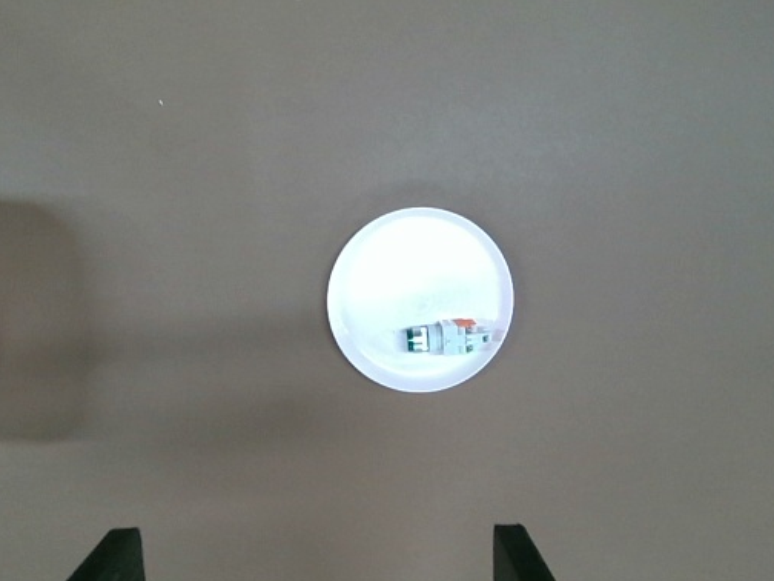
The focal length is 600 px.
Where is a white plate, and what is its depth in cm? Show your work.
Pixel: (421, 265)
Endpoints: (327, 299), (513, 299)
Apparent size = 513 - 327 = 186 px
Actual size ≈ 18.5 cm
Distance = focal length · actual size / apparent size = 600 · 18.5 / 186 = 59.7 cm
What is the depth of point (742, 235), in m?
0.592
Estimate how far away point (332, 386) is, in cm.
62.2
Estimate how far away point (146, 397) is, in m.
0.626
